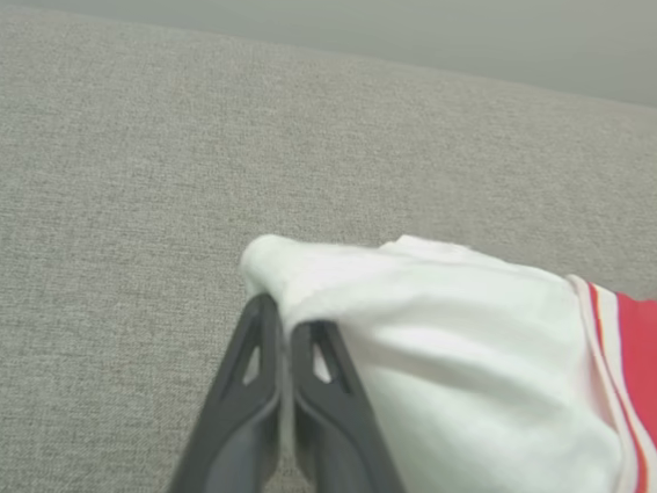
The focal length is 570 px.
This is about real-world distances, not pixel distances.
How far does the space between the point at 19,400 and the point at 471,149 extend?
28.3 cm

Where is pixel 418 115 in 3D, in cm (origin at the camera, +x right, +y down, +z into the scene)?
(5.8, -8.4, 37.5)

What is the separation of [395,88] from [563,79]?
405 mm

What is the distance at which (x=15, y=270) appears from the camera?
210mm

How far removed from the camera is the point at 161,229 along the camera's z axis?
0.801 feet

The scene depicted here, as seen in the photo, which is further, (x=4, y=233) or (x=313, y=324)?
(x=4, y=233)

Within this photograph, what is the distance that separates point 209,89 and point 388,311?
0.892ft

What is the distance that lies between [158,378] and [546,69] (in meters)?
0.656

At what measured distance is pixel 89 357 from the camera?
0.194 metres

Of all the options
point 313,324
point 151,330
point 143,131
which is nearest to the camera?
point 313,324

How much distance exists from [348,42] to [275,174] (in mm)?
429

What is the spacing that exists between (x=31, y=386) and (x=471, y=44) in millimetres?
630

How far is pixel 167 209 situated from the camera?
0.253 metres

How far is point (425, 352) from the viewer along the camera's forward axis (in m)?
0.105

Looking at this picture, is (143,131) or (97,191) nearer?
(97,191)

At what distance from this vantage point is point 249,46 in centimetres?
40.8

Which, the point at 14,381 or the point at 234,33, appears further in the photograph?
the point at 234,33

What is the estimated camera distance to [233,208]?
264 mm

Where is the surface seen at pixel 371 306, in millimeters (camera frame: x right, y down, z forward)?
(8, 11, 100)

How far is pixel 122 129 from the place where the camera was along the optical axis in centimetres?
28.8

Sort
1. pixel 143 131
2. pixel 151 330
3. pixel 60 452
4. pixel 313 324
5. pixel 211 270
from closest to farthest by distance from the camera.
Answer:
pixel 313 324
pixel 60 452
pixel 151 330
pixel 211 270
pixel 143 131

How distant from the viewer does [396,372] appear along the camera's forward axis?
105mm

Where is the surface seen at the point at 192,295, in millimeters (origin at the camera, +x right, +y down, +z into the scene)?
(-54, 19, 223)
